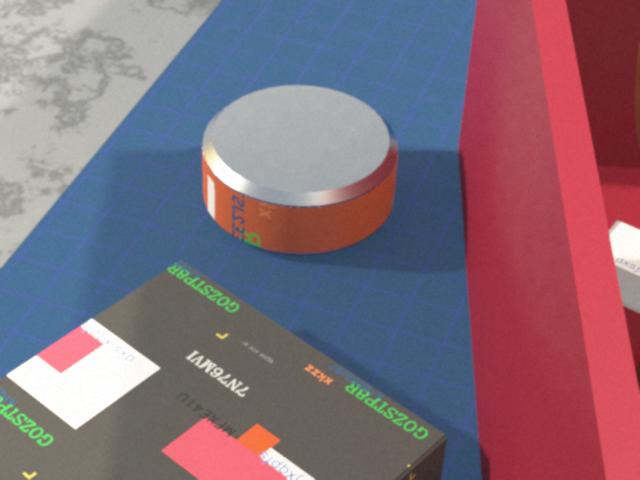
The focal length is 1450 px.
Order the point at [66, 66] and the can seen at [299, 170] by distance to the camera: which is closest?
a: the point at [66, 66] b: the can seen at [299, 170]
b

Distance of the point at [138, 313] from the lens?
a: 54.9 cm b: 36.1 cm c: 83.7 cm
a

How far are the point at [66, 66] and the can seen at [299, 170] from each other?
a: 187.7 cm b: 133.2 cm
b

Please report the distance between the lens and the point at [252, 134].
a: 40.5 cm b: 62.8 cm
b

